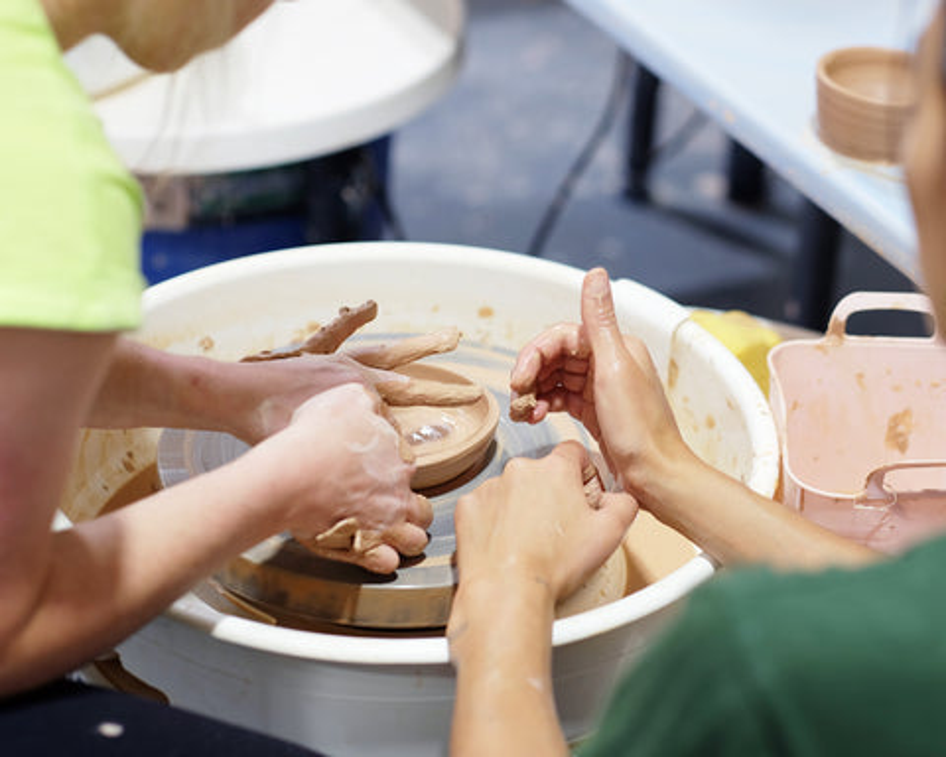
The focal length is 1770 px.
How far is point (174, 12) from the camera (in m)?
1.282
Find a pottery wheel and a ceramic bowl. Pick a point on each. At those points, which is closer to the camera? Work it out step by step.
Pottery wheel: at (351, 584), depth ≈ 139.6 cm
Ceramic bowl: at (866, 101), depth ≈ 167.7 cm
Comparison: 139.6 < 167.7
Answer: pottery wheel
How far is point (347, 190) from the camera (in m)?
2.151
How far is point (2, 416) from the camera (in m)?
1.130
